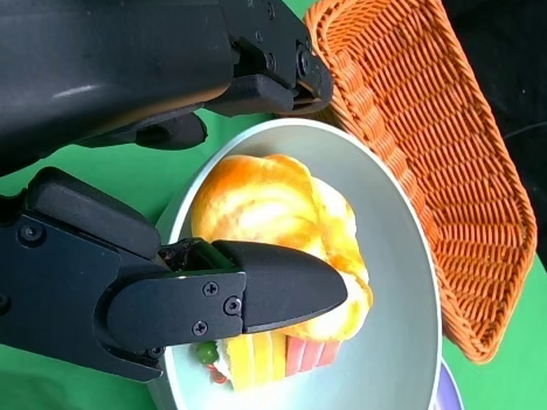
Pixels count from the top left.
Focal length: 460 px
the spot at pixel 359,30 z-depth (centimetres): 40.9
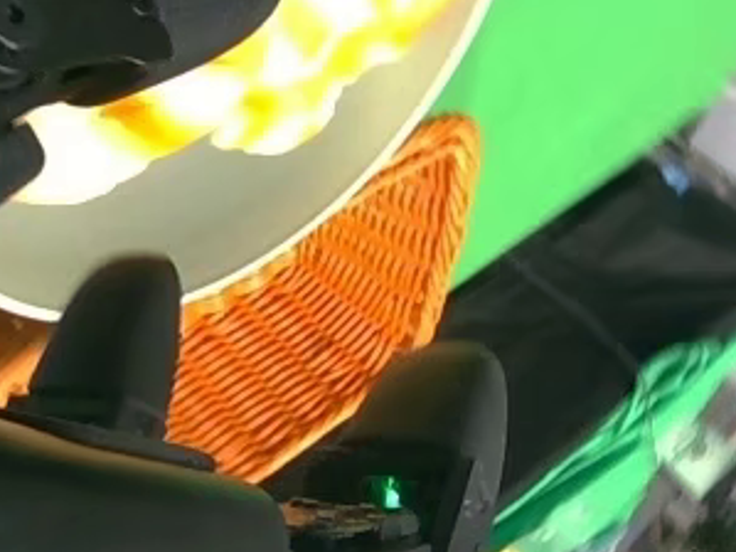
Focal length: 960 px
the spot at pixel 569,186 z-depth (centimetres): 84.6
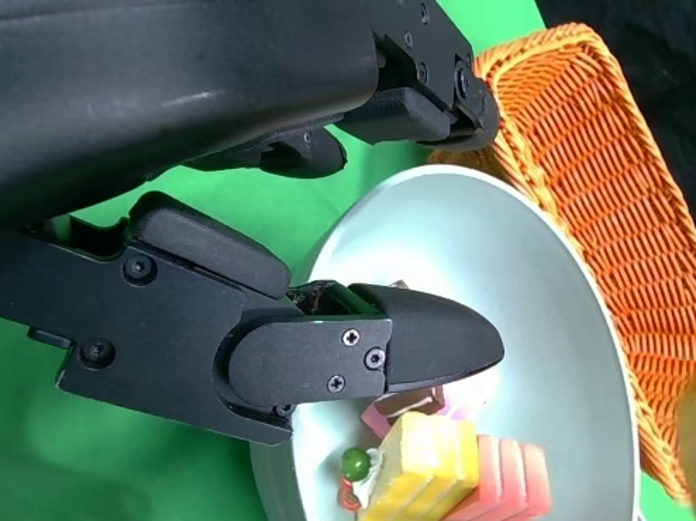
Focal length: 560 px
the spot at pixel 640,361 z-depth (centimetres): 42.3
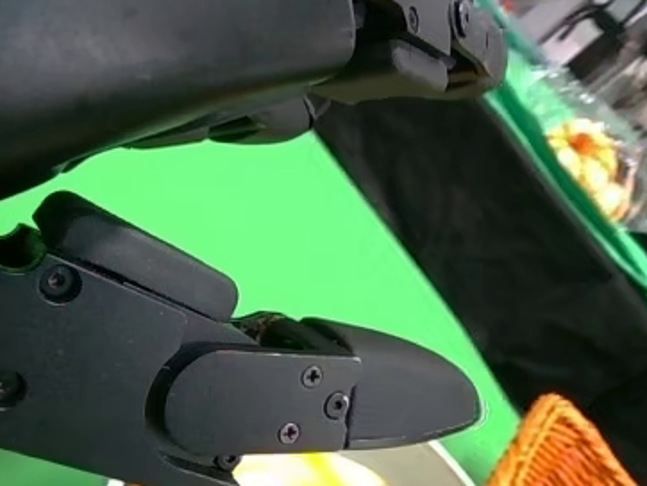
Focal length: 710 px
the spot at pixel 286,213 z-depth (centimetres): 52.9
